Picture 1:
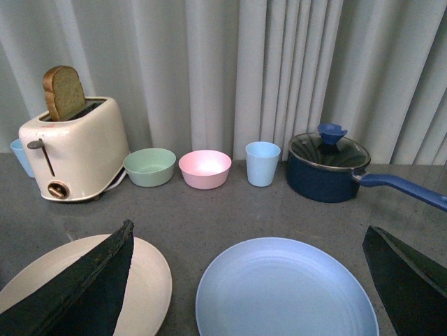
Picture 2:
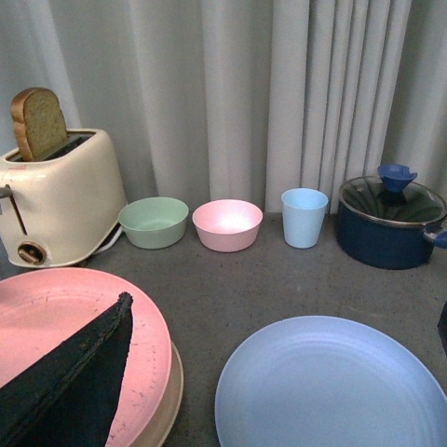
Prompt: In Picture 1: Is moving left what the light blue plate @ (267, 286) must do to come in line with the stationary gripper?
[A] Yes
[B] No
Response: [A] Yes

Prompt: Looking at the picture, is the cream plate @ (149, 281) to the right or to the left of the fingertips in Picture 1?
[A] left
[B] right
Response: [A] left

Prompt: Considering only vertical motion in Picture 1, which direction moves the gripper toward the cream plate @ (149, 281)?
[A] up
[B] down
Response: [B] down

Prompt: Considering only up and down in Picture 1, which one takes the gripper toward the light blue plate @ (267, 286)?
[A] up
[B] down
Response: [B] down

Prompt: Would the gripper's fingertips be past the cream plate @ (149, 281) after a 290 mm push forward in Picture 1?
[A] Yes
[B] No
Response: [A] Yes

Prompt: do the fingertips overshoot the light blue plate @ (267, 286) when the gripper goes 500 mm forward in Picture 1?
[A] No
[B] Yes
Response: [B] Yes

